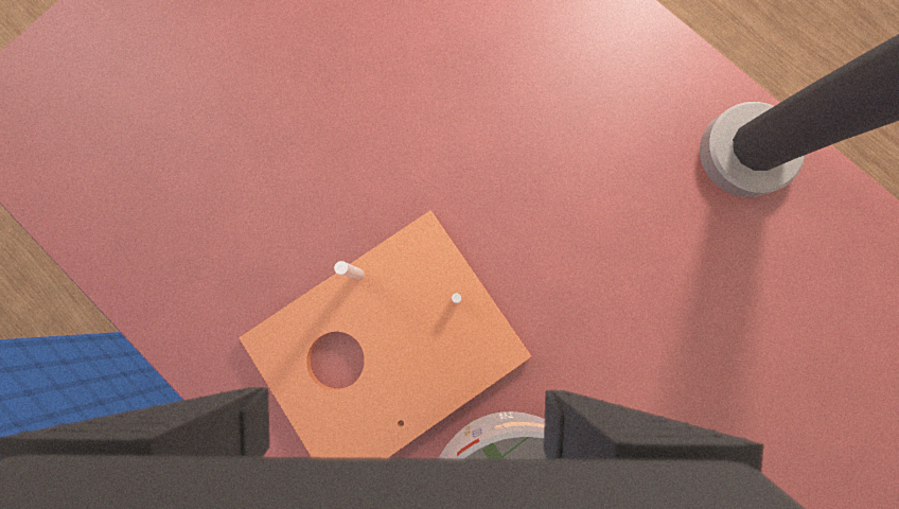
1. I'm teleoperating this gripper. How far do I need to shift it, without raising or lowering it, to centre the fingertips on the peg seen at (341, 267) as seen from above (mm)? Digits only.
99
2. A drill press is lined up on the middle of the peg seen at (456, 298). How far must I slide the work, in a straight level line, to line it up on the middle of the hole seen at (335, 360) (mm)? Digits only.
124
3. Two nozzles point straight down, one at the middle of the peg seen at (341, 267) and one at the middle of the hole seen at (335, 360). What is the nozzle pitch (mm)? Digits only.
81
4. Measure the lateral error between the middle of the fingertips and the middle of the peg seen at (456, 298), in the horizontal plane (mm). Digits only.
44
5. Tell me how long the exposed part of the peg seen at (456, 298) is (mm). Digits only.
18
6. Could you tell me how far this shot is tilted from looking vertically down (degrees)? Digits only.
7
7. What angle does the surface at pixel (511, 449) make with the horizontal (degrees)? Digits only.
0
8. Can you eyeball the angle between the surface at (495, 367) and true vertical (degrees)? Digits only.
90
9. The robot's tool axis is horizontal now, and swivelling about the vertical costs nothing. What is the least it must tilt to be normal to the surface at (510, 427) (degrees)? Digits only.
1
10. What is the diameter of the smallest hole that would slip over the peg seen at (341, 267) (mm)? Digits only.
10
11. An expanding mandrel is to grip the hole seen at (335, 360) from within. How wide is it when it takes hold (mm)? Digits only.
53
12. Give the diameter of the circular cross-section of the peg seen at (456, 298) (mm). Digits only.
8
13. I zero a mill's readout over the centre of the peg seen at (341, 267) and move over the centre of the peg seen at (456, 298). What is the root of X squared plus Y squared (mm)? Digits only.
94
